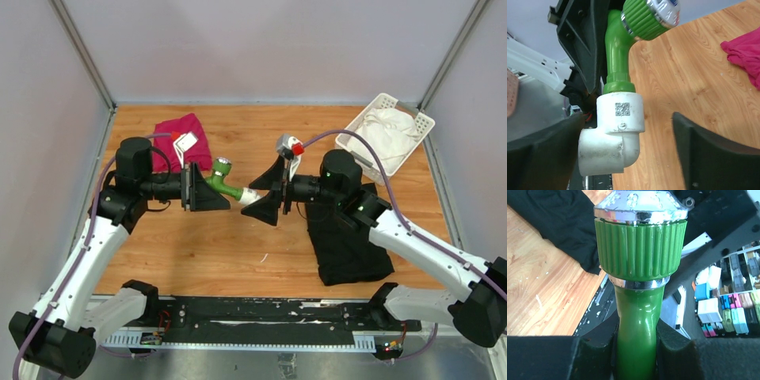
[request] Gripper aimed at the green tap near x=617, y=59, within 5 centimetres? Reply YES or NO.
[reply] YES
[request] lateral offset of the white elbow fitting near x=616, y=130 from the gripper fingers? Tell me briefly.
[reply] 0.6 centimetres left or so.
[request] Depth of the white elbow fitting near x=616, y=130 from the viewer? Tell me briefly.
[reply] 11.7 centimetres from the camera.
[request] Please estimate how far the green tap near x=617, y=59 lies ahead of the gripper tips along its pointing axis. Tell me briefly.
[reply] 3.2 centimetres ahead.
